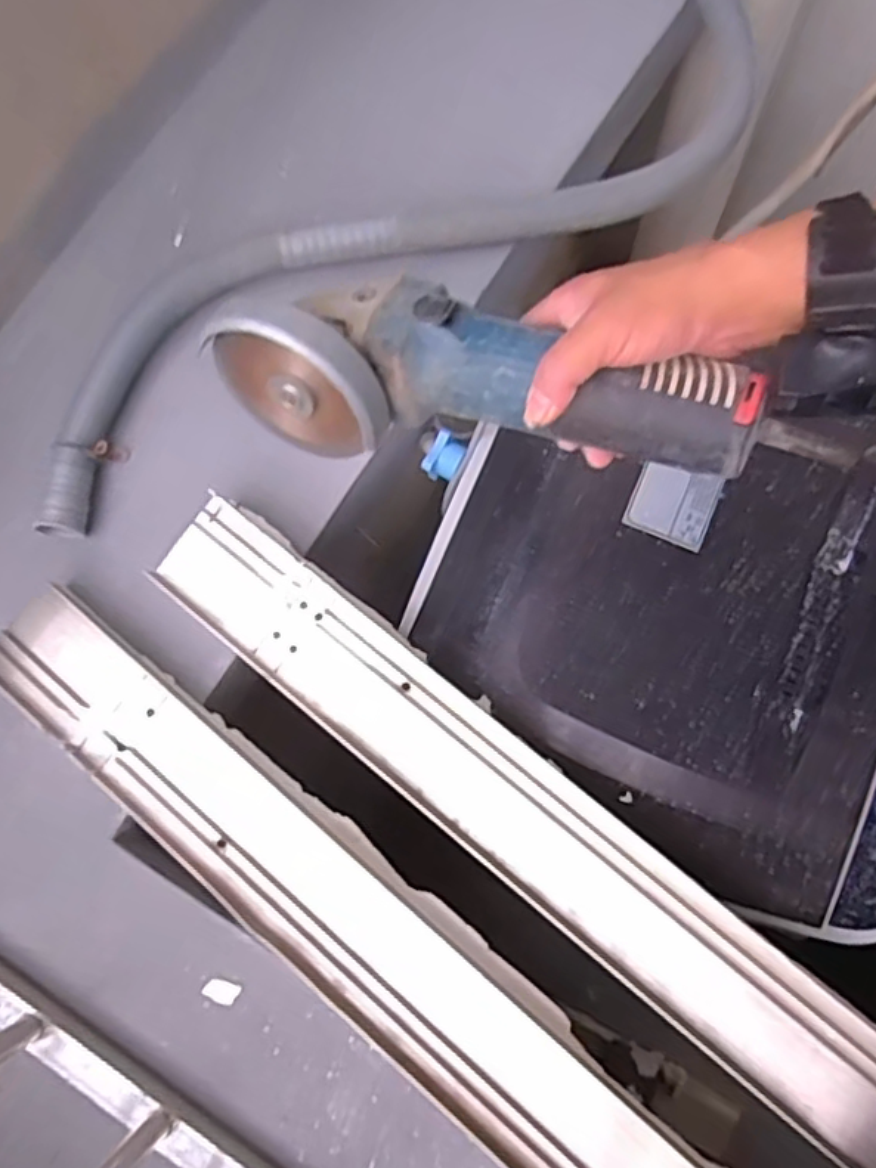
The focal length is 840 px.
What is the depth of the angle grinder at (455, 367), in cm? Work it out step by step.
Edge pixels: (216, 359), (765, 388)
Physical size ~ 29.2 cm
Size in pixels = sqrt((765 - 216)**2 + (388 - 359)**2) = 550 px
Distance = focal length * physical size / size in pixels = 840 * 29.2 / 550 = 44.6 cm
